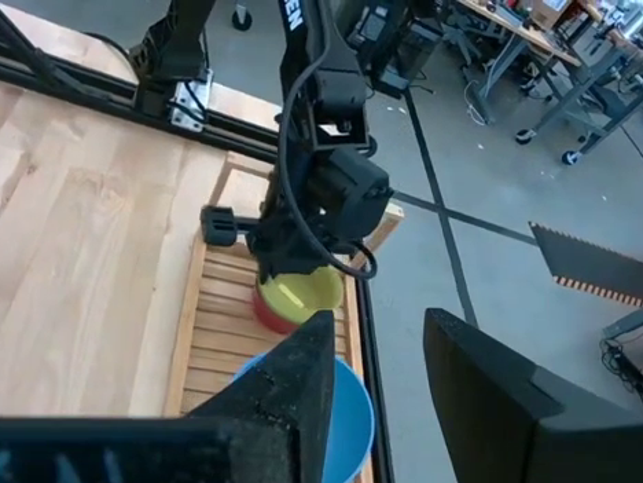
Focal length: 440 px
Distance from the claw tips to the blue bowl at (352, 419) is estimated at 376 mm.
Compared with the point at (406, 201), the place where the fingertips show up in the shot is lower.
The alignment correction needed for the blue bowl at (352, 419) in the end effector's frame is 7 mm right and 263 mm down.
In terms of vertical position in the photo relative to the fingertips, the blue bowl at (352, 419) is further down.
